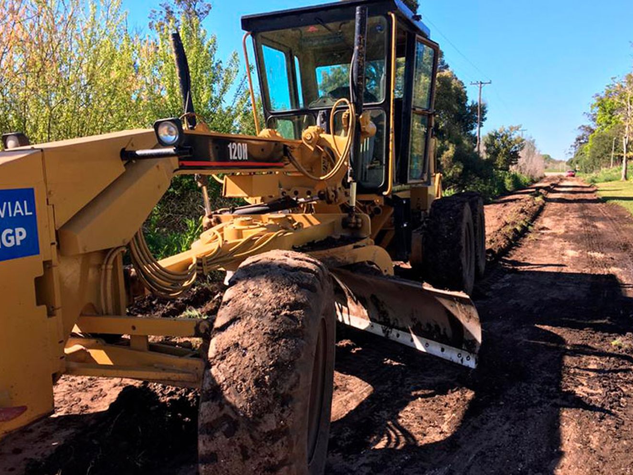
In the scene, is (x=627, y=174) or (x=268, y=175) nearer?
(x=268, y=175)

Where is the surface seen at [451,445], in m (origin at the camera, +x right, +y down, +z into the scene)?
(0.86, 1.32, 3.45)

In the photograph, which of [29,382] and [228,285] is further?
[228,285]

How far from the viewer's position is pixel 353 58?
4.48 meters

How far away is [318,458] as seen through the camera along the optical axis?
297 centimetres

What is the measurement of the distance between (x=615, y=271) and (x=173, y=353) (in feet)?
26.3

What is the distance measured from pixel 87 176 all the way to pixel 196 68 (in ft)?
31.5

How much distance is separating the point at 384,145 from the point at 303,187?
1499 millimetres

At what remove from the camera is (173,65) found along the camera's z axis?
11254mm

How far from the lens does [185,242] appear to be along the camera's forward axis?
8.51 m

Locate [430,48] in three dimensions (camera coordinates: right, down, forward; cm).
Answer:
(140, -232, 668)

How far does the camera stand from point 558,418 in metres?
3.82

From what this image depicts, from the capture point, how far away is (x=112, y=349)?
9.44 feet

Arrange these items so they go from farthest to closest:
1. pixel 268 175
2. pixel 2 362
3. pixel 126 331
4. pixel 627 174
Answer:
1. pixel 627 174
2. pixel 268 175
3. pixel 126 331
4. pixel 2 362

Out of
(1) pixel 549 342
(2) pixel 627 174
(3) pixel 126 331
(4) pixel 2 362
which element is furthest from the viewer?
(2) pixel 627 174

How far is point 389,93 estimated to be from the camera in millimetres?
5771

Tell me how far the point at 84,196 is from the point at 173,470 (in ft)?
5.46

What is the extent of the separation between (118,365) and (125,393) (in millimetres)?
1076

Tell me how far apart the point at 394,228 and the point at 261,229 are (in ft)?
8.90

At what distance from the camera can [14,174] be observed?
2198 mm

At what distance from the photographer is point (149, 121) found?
10.2m

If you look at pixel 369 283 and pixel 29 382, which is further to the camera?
pixel 369 283

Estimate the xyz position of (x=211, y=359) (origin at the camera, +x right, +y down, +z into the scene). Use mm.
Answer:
(-458, 535, 2366)
